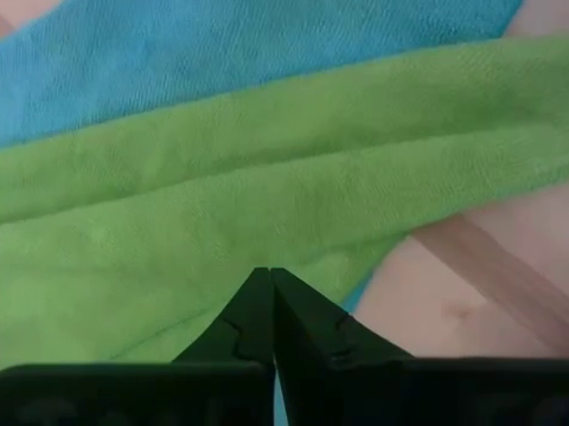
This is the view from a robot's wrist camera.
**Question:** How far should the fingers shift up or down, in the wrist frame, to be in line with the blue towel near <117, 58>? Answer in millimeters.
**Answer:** The vertical component of the blue towel near <117, 58>'s offset from the gripper axis, in the wrist image, is 62 millimeters up.

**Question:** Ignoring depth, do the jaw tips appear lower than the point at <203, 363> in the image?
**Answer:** No.

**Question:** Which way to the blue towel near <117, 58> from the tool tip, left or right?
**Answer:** In the photo, the blue towel near <117, 58> is found to the left of the gripper.

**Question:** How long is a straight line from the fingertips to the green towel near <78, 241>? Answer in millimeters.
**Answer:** Right now, the green towel near <78, 241> is 127 millimeters from the gripper tips.

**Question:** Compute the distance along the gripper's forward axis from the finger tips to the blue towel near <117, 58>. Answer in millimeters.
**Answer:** Along where the gripper points, the separation between its tips and the blue towel near <117, 58> is 119 millimeters.

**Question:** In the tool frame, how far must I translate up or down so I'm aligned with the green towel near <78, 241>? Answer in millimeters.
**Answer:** The up/down move of the end effector in its own frame that lines it up with the green towel near <78, 241> is 28 millimeters down.

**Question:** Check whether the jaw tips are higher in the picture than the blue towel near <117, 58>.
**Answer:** No.

